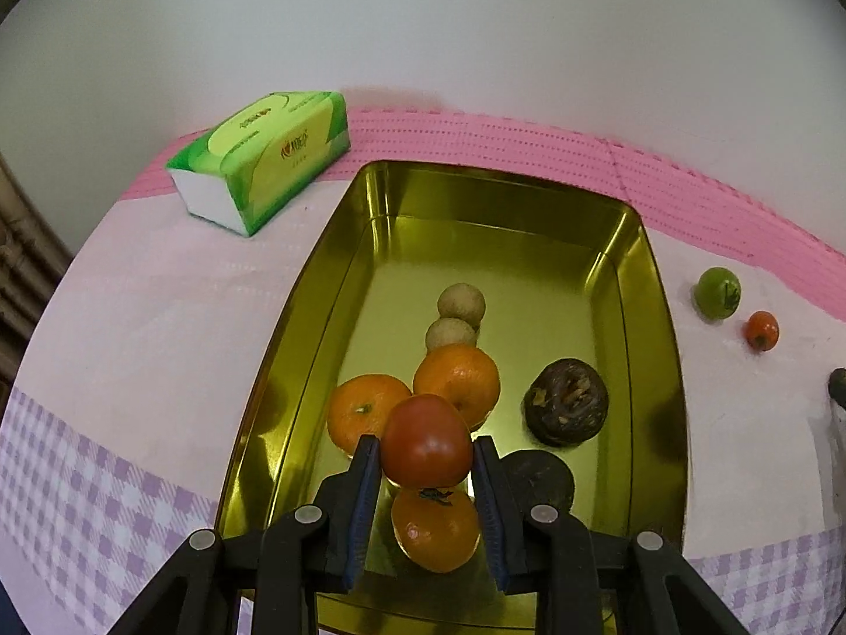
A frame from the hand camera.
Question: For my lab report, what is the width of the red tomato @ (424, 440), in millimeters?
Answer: Something like 29 millimeters.

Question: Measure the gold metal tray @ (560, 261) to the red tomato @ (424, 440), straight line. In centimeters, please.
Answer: I'd say 17.3 centimeters.

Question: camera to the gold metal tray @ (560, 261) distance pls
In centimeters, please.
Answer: 22.4 centimeters or so.

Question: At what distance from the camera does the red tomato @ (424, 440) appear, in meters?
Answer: Close to 0.105 meters.

